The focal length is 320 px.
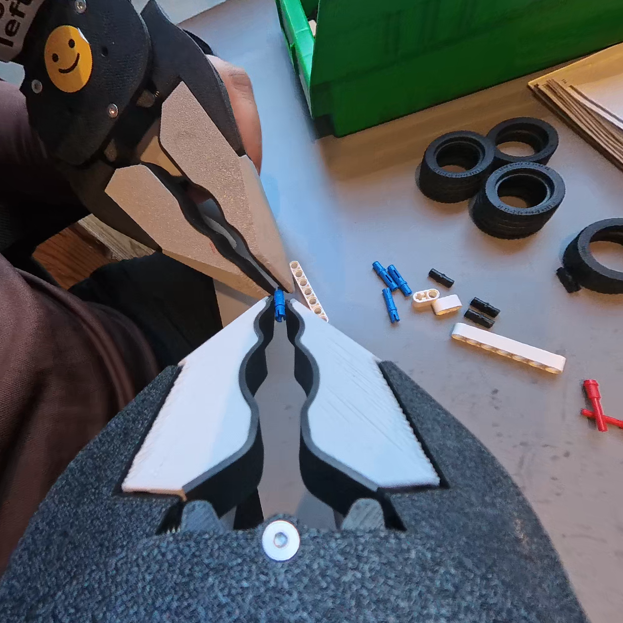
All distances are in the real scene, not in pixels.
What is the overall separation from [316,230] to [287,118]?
13.3 centimetres

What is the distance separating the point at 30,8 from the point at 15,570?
7.95 inches

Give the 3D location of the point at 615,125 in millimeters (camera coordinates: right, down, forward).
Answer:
(189, -115, 231)

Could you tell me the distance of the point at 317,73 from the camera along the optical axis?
23.3 cm

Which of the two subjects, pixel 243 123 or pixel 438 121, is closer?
pixel 243 123

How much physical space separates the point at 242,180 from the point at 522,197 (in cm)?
19.2

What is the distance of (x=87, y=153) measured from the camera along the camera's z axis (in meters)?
0.15

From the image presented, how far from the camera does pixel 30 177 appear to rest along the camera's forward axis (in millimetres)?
282

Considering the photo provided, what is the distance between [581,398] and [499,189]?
0.14 meters

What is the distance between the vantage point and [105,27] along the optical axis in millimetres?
139

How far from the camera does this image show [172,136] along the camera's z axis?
14.7 centimetres

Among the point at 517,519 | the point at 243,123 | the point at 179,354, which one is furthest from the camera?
the point at 179,354

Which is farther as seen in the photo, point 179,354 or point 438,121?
point 179,354

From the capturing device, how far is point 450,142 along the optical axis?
240 millimetres

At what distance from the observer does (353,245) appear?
0.790 ft

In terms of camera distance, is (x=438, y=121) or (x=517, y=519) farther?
(x=438, y=121)

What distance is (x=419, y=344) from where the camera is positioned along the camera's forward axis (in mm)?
203

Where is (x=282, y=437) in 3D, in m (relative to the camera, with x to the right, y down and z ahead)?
(-0.019, 0.077, 0.189)

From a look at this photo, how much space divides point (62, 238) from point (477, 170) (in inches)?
31.56

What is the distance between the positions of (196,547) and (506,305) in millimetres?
212

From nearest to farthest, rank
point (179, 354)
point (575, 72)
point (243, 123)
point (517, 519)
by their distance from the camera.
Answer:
point (517, 519)
point (243, 123)
point (575, 72)
point (179, 354)

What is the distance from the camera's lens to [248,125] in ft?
0.58

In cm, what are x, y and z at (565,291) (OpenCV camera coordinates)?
(14.7, -1.0, 20.5)
